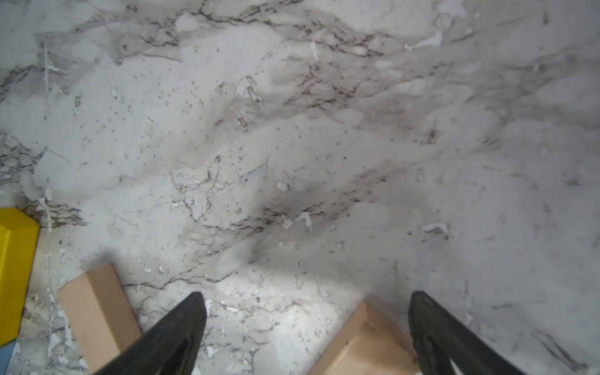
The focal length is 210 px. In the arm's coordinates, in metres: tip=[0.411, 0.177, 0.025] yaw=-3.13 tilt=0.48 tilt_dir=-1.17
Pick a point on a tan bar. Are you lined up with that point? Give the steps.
Tan bar: pixel (363, 340)
Spot straight below the gripper: (308, 288)
Error right in the picture ≈ 0.027 m
Error up in the picture ≈ -0.013 m
Picture right, in the arm's axes = (cos(yaw), sin(yaw)) = (cos(-3.13), sin(-3.13)) = (-1.000, -0.012)
Picture up, in the arm's axes = (-sin(yaw), cos(yaw)) = (0.012, -1.000)
Move = error right · picture right + error up · picture up = 0.027 · (-1.000, -0.012) + (-0.013) · (0.012, -1.000) = (-0.027, 0.013) m
Target = tip + move = (0.411, 0.177) + (-0.027, 0.013) = (0.384, 0.190) m
Distance to move = √((-0.027)² + 0.013²) = 0.030 m
Lined up (within 0.02 m)? 0.030 ≥ 0.02, so no
